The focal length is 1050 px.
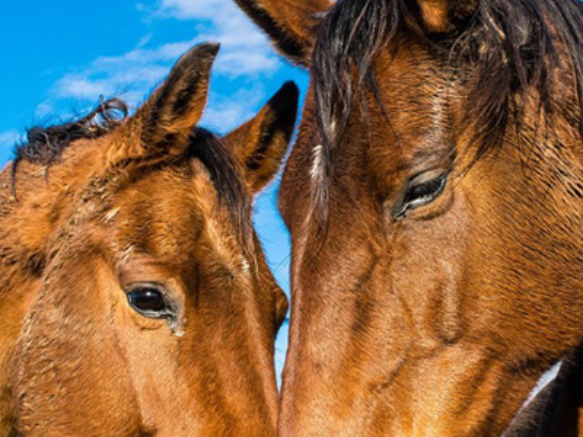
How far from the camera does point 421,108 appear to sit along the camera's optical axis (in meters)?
2.98

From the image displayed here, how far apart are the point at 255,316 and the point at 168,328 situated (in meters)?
0.31

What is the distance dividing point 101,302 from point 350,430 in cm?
128

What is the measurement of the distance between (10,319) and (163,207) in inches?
27.1

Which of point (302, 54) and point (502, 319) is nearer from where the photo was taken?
point (502, 319)

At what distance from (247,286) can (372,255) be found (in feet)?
2.96

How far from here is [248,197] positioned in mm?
3957

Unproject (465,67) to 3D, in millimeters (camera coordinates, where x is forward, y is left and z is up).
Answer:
(3075, -513, 444)

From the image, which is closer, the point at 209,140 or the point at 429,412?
the point at 429,412

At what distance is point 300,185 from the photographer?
3128 millimetres

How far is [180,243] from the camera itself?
145 inches

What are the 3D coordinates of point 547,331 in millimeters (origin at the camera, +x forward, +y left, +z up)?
(2955, -733, -323)

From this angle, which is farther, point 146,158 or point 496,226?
point 146,158

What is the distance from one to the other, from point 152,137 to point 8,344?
91cm

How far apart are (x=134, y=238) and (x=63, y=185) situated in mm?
443

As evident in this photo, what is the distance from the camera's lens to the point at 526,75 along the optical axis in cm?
312

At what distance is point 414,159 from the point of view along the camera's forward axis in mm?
2925

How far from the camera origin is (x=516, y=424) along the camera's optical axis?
433 centimetres

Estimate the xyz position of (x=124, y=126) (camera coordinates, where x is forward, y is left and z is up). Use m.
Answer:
(4.02, 0.63, 0.35)

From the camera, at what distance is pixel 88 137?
4201 millimetres

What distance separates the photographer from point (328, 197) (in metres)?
2.95
